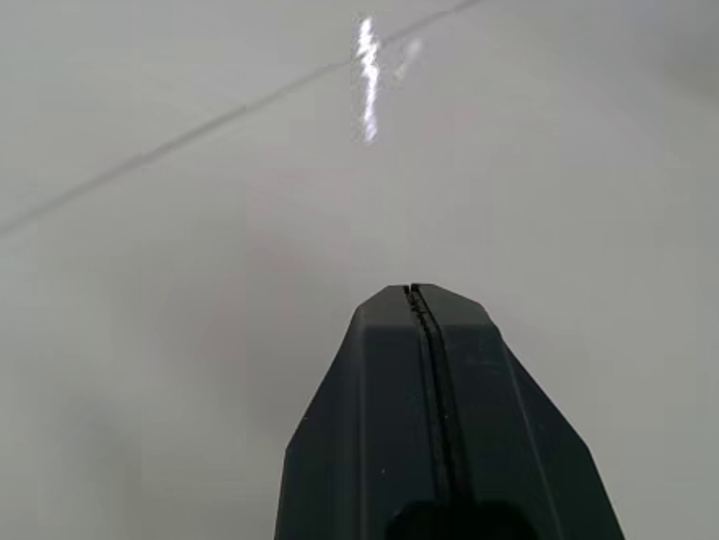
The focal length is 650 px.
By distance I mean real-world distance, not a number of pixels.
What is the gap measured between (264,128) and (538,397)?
17.5 centimetres

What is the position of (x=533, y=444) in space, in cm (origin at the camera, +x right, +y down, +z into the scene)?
(1.7, 1.7, 6.3)

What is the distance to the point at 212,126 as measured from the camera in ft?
0.751

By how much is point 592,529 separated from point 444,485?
0.014 metres

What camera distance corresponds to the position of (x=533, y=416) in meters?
0.067

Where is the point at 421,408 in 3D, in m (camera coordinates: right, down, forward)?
(0.006, 0.014, 0.066)

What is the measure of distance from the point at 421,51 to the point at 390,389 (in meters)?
0.201

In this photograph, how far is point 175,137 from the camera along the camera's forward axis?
0.226m

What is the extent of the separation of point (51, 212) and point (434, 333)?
0.175 metres

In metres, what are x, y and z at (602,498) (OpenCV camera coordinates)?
(0.023, 0.022, 0.062)

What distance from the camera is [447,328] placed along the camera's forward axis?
7.5 centimetres

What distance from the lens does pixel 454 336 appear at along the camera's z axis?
7.4 centimetres

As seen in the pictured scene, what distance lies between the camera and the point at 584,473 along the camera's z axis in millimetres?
63

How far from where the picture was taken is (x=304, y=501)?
0.062m

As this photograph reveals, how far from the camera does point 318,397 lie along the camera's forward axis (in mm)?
74

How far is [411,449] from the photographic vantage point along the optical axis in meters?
0.061

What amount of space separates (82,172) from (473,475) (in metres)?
0.199
